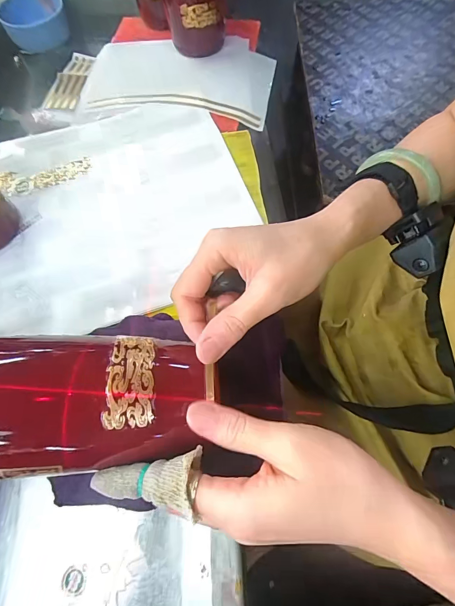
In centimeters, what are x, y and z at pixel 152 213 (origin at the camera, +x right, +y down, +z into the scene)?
(-8.2, -10.0, 36.1)

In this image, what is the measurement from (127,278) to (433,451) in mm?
304

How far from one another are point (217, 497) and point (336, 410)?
23.1cm

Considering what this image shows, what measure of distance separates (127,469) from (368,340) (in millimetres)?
257

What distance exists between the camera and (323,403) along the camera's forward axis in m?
0.38

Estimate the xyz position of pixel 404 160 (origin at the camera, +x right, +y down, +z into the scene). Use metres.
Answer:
(0.151, -0.122, 0.279)

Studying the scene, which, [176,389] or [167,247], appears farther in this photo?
[167,247]

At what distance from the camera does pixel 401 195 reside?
0.26 metres

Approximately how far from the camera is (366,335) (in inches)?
13.55

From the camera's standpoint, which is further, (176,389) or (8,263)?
(8,263)

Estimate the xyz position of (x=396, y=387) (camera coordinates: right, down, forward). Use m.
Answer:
(0.160, 0.079, 0.320)

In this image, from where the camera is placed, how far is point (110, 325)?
1.048 feet

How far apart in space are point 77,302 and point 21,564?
0.699ft

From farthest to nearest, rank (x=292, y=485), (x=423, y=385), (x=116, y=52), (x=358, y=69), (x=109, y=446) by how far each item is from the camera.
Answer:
(x=358, y=69)
(x=116, y=52)
(x=423, y=385)
(x=109, y=446)
(x=292, y=485)

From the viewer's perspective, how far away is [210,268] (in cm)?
22.0

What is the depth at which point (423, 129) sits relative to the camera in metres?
0.31

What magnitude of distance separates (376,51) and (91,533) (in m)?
1.00

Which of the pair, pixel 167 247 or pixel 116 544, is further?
pixel 167 247

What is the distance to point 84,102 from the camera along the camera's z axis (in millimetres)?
445

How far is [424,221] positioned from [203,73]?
38.1 cm

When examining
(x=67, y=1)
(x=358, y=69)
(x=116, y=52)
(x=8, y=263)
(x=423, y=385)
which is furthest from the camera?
(x=358, y=69)

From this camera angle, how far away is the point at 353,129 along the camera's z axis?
64.7cm

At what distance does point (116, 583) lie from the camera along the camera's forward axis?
262 millimetres
